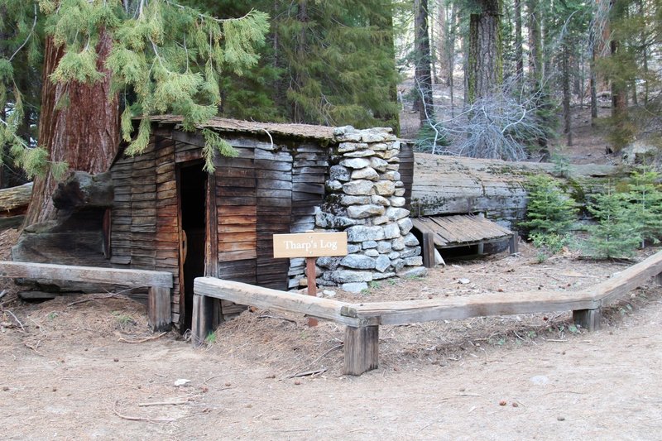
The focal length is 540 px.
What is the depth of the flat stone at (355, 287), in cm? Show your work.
Edges: (340, 288), (368, 287)
Real size ≈ 38.0 cm
Size in pixels = sqrt((368 - 340)^2 + (288 - 287)^2) = 28 px
Distance = focal length * real size / size in pixels = 540 * 38.0 / 28 = 732.9 cm
